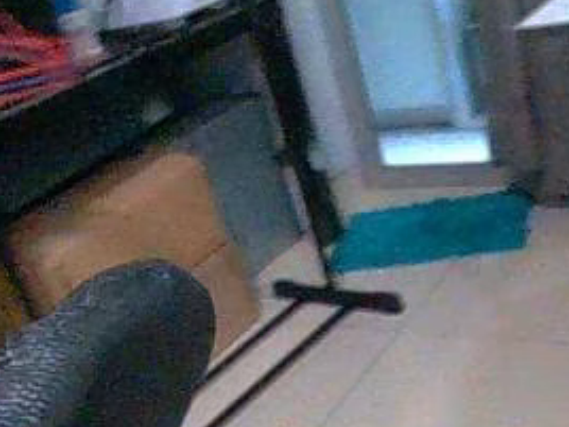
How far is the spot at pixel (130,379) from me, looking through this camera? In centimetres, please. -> 7.6 cm
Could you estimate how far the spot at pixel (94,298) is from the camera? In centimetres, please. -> 8.7 cm
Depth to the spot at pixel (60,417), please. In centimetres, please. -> 7.1 cm
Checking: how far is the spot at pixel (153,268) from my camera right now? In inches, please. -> 4.1 in
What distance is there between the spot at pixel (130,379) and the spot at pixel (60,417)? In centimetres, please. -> 0.7 cm
